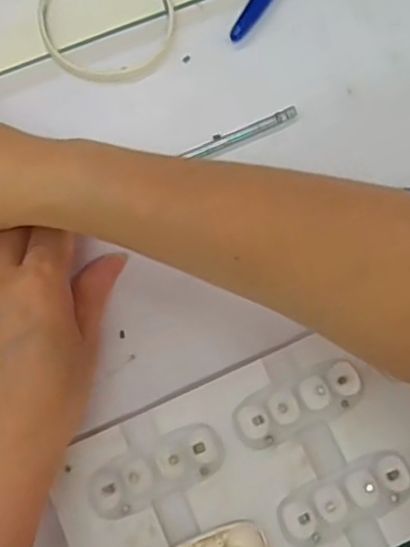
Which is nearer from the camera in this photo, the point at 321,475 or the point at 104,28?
the point at 321,475

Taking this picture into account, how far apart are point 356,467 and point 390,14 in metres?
0.26

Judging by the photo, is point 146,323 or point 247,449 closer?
point 247,449

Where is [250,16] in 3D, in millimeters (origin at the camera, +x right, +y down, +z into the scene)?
(26, -152, 372)

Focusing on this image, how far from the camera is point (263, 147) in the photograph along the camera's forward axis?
349mm

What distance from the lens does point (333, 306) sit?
0.719 ft

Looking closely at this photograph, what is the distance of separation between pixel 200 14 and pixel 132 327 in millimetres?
193

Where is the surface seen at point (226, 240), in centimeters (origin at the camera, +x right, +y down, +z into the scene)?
(0.8, -1.3, 23.9)

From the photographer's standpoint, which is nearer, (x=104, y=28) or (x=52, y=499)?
(x=52, y=499)

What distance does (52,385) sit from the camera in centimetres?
26.0

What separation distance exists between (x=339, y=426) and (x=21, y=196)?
0.587 ft

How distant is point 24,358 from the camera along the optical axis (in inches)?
10.10

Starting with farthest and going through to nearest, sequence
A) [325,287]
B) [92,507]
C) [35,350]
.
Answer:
[92,507] > [35,350] > [325,287]

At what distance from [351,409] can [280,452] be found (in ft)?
0.13

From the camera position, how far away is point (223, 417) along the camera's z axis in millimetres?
299

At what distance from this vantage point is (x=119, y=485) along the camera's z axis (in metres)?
0.29

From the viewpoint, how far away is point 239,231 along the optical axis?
23.5 cm

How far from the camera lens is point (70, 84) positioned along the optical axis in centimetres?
35.9

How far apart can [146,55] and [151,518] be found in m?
0.25

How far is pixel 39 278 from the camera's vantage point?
268 millimetres

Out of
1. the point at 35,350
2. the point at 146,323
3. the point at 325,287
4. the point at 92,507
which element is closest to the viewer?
the point at 325,287

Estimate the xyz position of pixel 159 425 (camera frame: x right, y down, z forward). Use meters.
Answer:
(-0.021, 0.072, 0.299)

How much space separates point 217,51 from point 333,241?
0.20 metres
